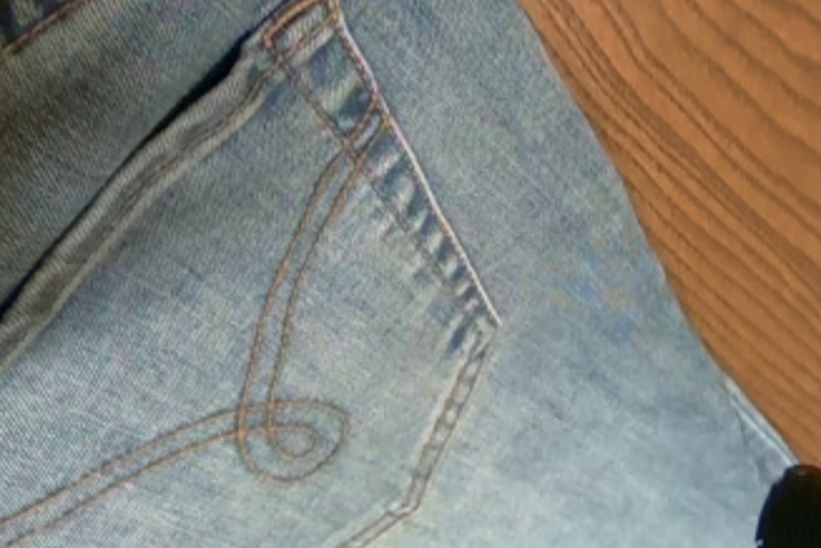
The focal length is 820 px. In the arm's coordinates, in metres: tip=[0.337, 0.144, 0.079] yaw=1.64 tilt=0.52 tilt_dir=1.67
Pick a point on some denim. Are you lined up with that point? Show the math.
Denim: pixel (96, 182)
Going straight down, the gripper lands at: (154, 206)
Error right in the image ≈ -0.010 m
Error up in the image ≈ 0.008 m
Image right, in the arm's axes = (cos(yaw), sin(yaw)) = (cos(1.64), sin(1.64)) = (-0.069, 0.998)
Image up, in the arm's axes = (-sin(yaw), cos(yaw)) = (-0.998, -0.069)
Move = error right × image right + error up × image up = -0.010 × (-0.069, 0.998) + 0.008 × (-0.998, -0.069) = (-0.007, -0.011) m
Target = tip + move = (0.337, 0.144) + (-0.007, -0.011) = (0.330, 0.133) m
Length of the move = √((-0.007)² + (-0.011)²) = 0.013 m
Lined up (within 0.02 m)? 0.013 < 0.02, so yes
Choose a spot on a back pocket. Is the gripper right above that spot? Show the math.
Back pocket: pixel (204, 400)
Going straight down, the gripper lands at: (154, 206)
Error right in the image ≈ 0.006 m
Error up in the image ≈ -0.053 m
Image right, in the arm's axes = (cos(yaw), sin(yaw)) = (cos(1.64), sin(1.64)) = (-0.069, 0.998)
Image up, in the arm's axes = (-sin(yaw), cos(yaw)) = (-0.998, -0.069)
Move = error right × image right + error up × image up = 0.006 × (-0.069, 0.998) + (-0.053) × (-0.998, -0.069) = (0.052, 0.010) m
Target = tip + move = (0.337, 0.144) + (0.052, 0.010) = (0.389, 0.154) m
Length of the move = √(0.052² + 0.010²) = 0.053 m
Lined up (within 0.02 m)? 0.053 ≥ 0.02, so no
